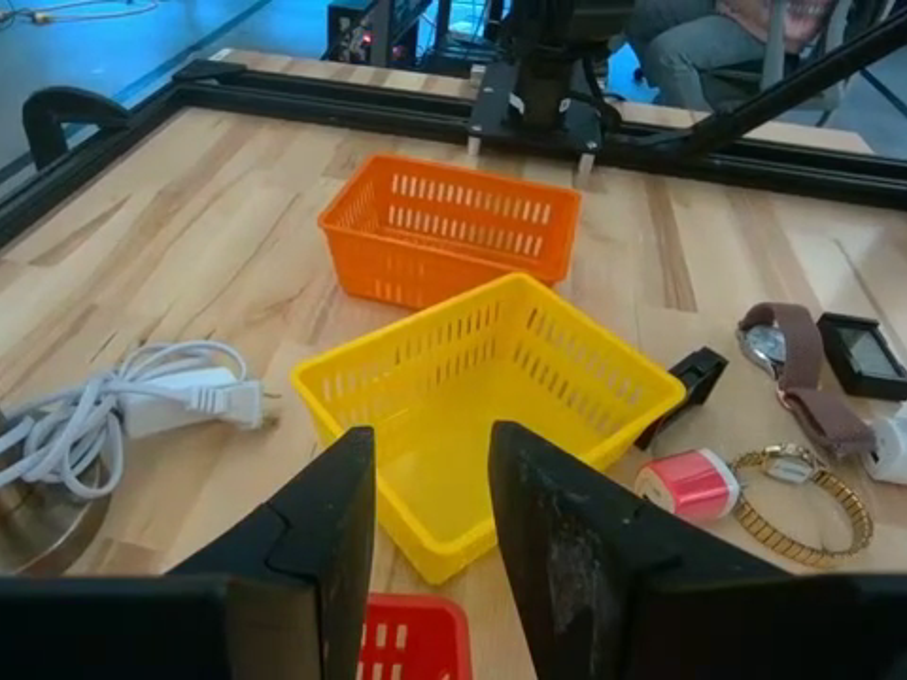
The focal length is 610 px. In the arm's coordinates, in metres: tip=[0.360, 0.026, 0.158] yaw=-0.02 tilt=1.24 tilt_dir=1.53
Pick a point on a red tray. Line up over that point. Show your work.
Red tray: at (407, 639)
Spot straight below the gripper: below the picture
Error right in the picture ≈ 0.003 m
Error up in the picture ≈ 0.026 m
Picture right, in the arm's axes = (cos(yaw), sin(yaw)) = (cos(-0.02), sin(-0.02)) = (1.000, -0.020)
Picture up, in the arm's axes = (-sin(yaw), cos(yaw)) = (0.020, 1.000)
Move = error right × picture right + error up × picture up = 0.003 × (1.000, -0.020) + 0.026 × (0.020, 1.000) = (0.004, 0.026) m
Goal = tip + move = (0.360, 0.026) + (0.004, 0.026) = (0.364, 0.052) m
Distance to move = √(0.004² + 0.026²) = 0.026 m
Lined up before moving (within 0.02 m)? 0.026 ≥ 0.02, so no
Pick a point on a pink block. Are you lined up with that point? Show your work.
Pink block: at (696, 484)
Spot straight below the gripper: below the picture
Error right in the picture ≈ 0.139 m
Error up in the picture ≈ 0.104 m
Picture right, in the arm's axes = (cos(yaw), sin(yaw)) = (cos(-0.02), sin(-0.02)) = (1.000, -0.020)
Picture up, in the arm's axes = (-sin(yaw), cos(yaw)) = (0.020, 1.000)
Move = error right × picture right + error up × picture up = 0.139 × (1.000, -0.020) + 0.104 × (0.020, 1.000) = (0.141, 0.101) m
Goal = tip + move = (0.360, 0.026) + (0.141, 0.101) = (0.501, 0.127) m
Distance to move = √(0.141² + 0.101²) = 0.173 m
Lined up (within 0.02 m)? 0.173 ≥ 0.02, so no
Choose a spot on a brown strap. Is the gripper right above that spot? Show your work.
Brown strap: at (805, 378)
Spot straight below the gripper: below the picture
Error right in the picture ≈ 0.245 m
Error up in the picture ≈ 0.192 m
Picture right, in the arm's axes = (cos(yaw), sin(yaw)) = (cos(-0.02), sin(-0.02)) = (1.000, -0.020)
Picture up, in the arm's axes = (-sin(yaw), cos(yaw)) = (0.020, 1.000)
Move = error right × picture right + error up × picture up = 0.245 × (1.000, -0.020) + 0.192 × (0.020, 1.000) = (0.249, 0.187) m
Goal = tip + move = (0.360, 0.026) + (0.249, 0.187) = (0.609, 0.213) m
Distance to move = √(0.249² + 0.187²) = 0.311 m
Lined up (within 0.02 m)? 0.311 ≥ 0.02, so no
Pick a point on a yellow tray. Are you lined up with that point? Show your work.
Yellow tray: at (482, 408)
Spot straight below the gripper: below the picture
Error right in the picture ≈ 0.053 m
Error up in the picture ≈ 0.171 m
Picture right, in the arm's axes = (cos(yaw), sin(yaw)) = (cos(-0.02), sin(-0.02)) = (1.000, -0.020)
Picture up, in the arm's axes = (-sin(yaw), cos(yaw)) = (0.020, 1.000)
Move = error right × picture right + error up × picture up = 0.053 × (1.000, -0.020) + 0.171 × (0.020, 1.000) = (0.056, 0.170) m
Goal = tip + move = (0.360, 0.026) + (0.056, 0.170) = (0.416, 0.196) m
Distance to move = √(0.056² + 0.170²) = 0.179 m
Lined up (within 0.02 m)? 0.179 ≥ 0.02, so no
